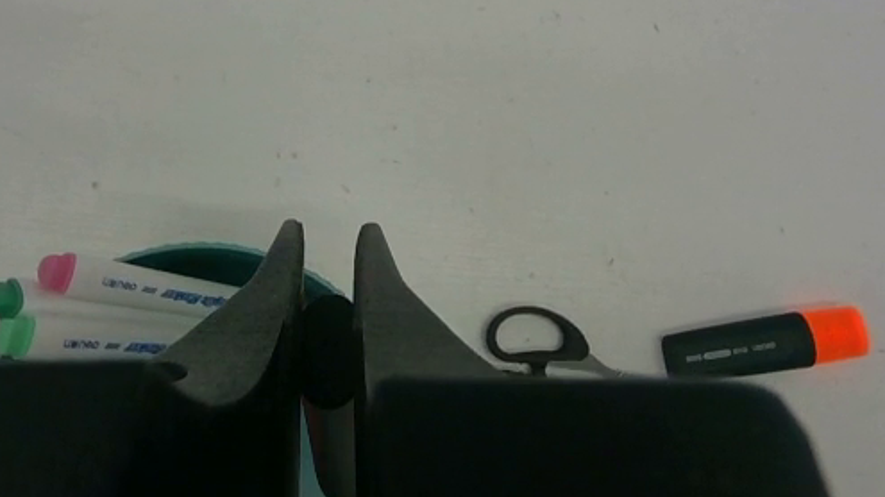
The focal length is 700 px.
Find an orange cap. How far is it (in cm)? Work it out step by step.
Location: (837, 329)
Opposite edges: (831, 308), (841, 359)
Apparent span = √((841 − 831)² + (359 − 308)²) = 52 px
Real span ≈ 2.5 cm
Depth = focal length × real span / apparent span = 700 × 2.5 / 52 = 33.7 cm
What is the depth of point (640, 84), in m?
0.383
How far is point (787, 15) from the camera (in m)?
0.408
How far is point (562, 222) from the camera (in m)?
0.357
